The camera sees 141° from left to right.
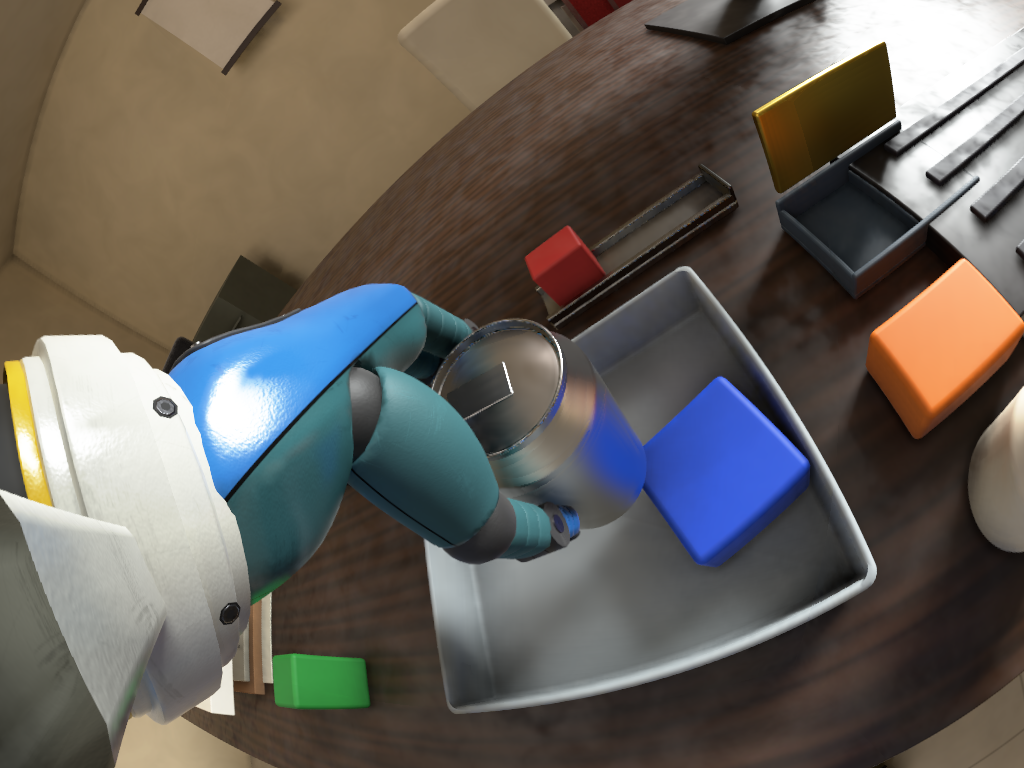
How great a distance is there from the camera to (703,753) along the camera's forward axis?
153 mm

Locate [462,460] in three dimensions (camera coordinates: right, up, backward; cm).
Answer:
(-1.1, -1.7, -9.2)

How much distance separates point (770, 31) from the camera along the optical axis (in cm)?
35.7

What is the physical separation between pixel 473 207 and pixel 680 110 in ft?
1.109

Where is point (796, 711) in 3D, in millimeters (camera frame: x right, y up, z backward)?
(152, -175, -136)

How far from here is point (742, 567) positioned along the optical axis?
0.194 m

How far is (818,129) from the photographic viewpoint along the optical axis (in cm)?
19.5

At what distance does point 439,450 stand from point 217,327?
265.1 cm

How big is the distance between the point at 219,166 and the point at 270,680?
8.896 feet

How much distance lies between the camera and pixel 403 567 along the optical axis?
36.7cm

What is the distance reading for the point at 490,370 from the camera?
5.53 inches

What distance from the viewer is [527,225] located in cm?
48.4

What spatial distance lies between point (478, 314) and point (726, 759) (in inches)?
18.09

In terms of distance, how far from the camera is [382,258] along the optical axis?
763 millimetres

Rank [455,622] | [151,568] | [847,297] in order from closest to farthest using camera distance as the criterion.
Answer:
[151,568], [847,297], [455,622]

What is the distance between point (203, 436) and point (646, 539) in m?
0.246

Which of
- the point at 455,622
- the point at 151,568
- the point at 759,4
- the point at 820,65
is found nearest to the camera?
the point at 151,568

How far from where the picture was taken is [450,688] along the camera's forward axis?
22.3 centimetres

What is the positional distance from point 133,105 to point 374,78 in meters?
1.580

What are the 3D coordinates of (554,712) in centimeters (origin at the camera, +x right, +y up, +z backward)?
(2.9, -22.1, -21.9)

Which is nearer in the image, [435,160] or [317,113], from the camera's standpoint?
[435,160]

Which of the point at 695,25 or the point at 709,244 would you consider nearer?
the point at 709,244

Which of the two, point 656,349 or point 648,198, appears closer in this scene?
point 656,349
